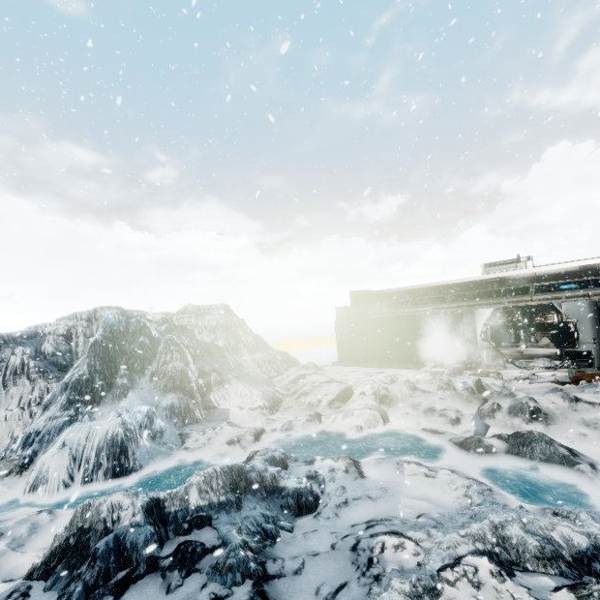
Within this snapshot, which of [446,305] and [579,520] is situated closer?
[579,520]

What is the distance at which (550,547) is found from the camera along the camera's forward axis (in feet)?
15.2

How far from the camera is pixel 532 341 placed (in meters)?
18.9

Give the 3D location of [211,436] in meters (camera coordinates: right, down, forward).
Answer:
(-3.22, 5.02, 11.20)

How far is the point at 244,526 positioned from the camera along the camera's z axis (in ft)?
18.6

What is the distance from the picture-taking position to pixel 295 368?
64.0 ft

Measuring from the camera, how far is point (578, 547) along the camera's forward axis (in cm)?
468

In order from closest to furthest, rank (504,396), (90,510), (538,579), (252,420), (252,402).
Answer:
(538,579) < (90,510) < (504,396) < (252,420) < (252,402)

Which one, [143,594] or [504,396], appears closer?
[143,594]

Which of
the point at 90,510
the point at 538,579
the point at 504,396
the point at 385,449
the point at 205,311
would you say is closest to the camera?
the point at 538,579

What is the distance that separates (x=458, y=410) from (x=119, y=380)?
45.7ft

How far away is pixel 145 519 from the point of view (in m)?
5.35

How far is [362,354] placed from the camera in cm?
1942

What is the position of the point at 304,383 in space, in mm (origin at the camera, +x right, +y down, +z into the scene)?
(224, 4435, 16162)

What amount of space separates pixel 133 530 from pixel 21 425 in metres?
11.4

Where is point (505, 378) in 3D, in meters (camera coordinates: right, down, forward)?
(8.61, 3.35, 12.97)

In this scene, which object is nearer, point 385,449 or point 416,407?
point 385,449

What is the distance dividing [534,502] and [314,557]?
5078 millimetres

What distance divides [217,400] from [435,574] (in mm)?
11928

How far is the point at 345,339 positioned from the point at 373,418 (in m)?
9.30

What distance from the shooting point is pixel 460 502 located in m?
6.45

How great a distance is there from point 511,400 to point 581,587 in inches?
296

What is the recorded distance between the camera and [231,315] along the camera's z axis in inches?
836
